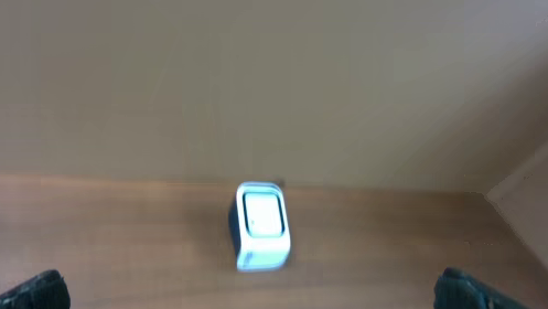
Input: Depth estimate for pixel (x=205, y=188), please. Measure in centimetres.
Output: Approximately 70.7cm.
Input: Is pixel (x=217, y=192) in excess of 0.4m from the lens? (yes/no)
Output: Yes.
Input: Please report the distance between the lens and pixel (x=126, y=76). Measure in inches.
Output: Approximately 20.0in.
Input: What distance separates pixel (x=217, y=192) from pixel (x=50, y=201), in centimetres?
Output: Approximately 29.4cm.
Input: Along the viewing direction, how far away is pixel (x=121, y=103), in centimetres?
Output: Approximately 53.6cm.
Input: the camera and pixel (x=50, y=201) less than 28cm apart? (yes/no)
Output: No.
